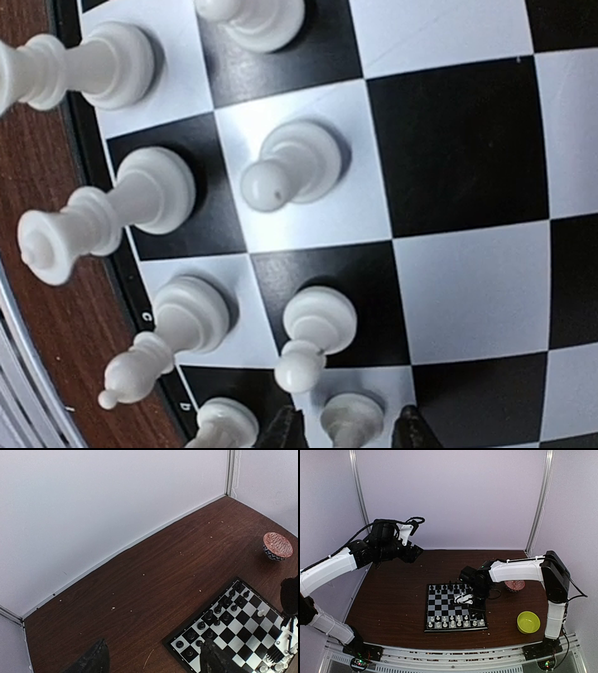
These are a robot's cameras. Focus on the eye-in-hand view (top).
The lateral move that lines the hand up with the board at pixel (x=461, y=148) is 20 millimeters right.
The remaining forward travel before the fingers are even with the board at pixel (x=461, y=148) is 11 millimeters.
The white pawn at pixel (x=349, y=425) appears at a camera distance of 92 millimeters.
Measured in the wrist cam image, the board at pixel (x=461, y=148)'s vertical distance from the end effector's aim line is 64 millimeters up.
